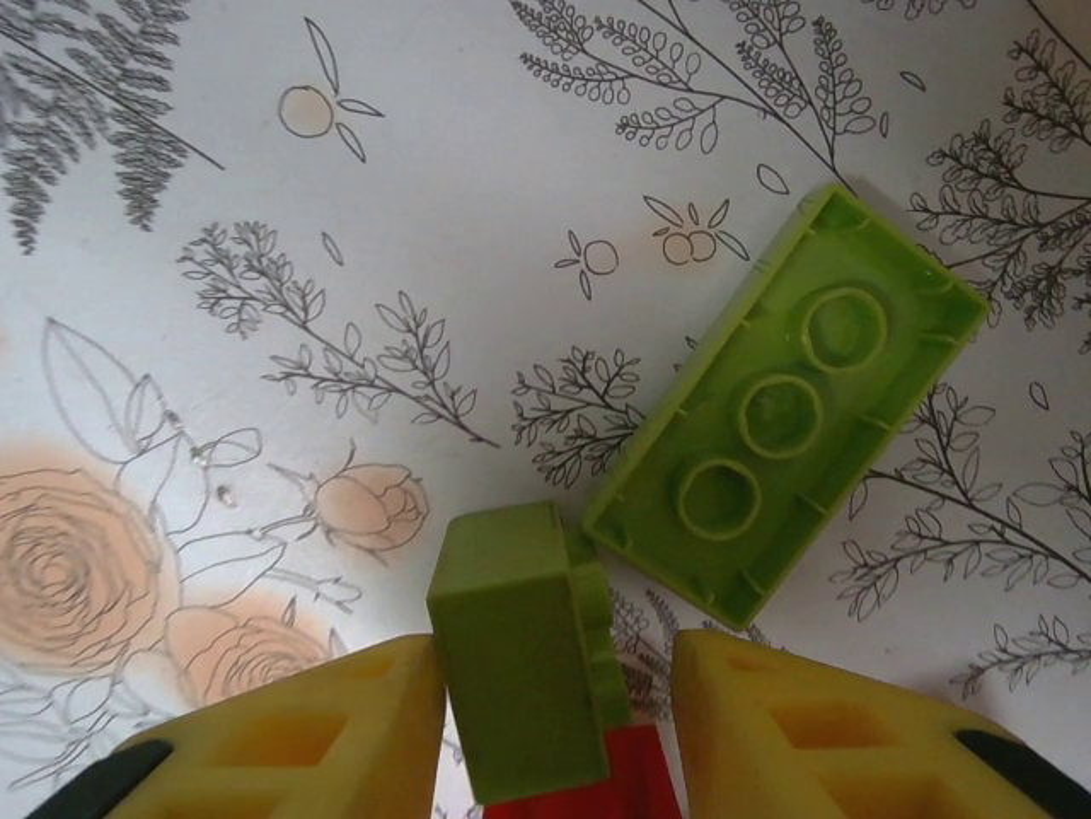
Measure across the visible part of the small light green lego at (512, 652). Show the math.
Physical size: about 2.3 cm
Edge pixels: (442, 667), (608, 633)
Apparent size = sqrt((608 - 442)^2 + (667 - 633)^2) = 169 px
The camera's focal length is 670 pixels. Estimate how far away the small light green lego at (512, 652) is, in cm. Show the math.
Distance = focal length * physical size / apparent size = 670 * 2.3 / 169 = 9.1 cm
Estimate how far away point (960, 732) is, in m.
0.062
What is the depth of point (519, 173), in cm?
10.7
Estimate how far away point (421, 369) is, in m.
0.112
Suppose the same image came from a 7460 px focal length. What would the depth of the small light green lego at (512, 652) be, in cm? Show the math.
Distance = focal length * physical size / apparent size = 7460 * 2.3 / 169 = 101.5 cm
